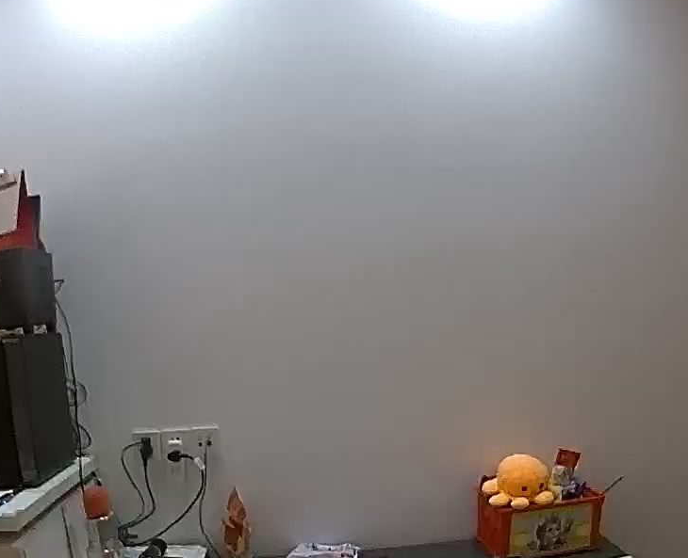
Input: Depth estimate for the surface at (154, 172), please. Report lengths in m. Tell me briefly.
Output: About 1.58 m from the camera.
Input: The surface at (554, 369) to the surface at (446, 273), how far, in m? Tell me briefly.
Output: I'd say 0.44 m.
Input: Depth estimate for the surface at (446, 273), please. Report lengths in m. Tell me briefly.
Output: The camera is 1.64 m from the surface at (446, 273).
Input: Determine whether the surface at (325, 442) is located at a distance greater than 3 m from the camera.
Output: nope
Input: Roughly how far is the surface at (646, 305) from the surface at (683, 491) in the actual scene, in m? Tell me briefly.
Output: The distance is about 0.66 m.
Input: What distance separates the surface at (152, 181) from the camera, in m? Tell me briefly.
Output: Depth: 1.58 m.
